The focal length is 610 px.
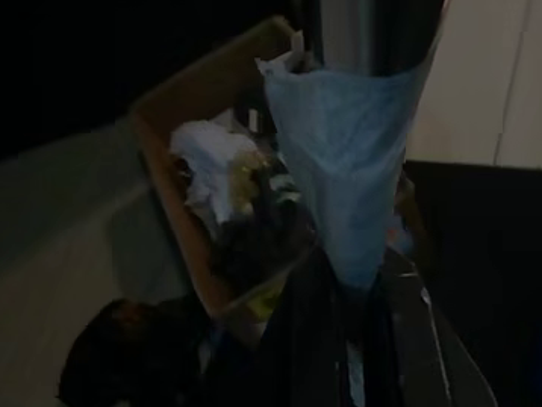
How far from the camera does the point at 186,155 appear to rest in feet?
2.698

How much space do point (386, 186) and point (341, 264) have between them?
1.2 centimetres

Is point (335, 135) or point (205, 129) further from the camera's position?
point (205, 129)

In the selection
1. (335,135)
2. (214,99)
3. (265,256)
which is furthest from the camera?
(214,99)

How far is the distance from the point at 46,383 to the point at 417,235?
21.40 inches

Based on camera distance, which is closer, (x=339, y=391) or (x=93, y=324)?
(x=339, y=391)

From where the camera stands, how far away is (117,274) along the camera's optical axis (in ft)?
2.936

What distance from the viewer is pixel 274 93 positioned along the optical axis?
6.8cm

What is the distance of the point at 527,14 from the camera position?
0.887 meters

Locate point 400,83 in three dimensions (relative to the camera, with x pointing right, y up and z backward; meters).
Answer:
(0.013, 0.012, -0.062)

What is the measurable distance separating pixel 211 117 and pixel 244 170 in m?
0.182

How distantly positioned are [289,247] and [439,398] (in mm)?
637

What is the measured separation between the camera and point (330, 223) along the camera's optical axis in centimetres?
7.0

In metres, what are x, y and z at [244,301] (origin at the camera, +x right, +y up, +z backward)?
(-0.028, -0.104, -0.645)

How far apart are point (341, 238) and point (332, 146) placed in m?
0.011

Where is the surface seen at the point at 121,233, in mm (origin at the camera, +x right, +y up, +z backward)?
(-225, -46, -933)

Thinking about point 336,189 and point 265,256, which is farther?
point 265,256

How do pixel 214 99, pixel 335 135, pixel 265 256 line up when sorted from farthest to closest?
pixel 214 99, pixel 265 256, pixel 335 135

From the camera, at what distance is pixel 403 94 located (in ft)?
0.206

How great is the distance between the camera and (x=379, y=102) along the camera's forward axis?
6.2 cm

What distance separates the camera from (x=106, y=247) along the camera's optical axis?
92.9 centimetres

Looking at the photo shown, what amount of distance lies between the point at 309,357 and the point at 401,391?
0.039ft

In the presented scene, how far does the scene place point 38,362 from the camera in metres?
0.866
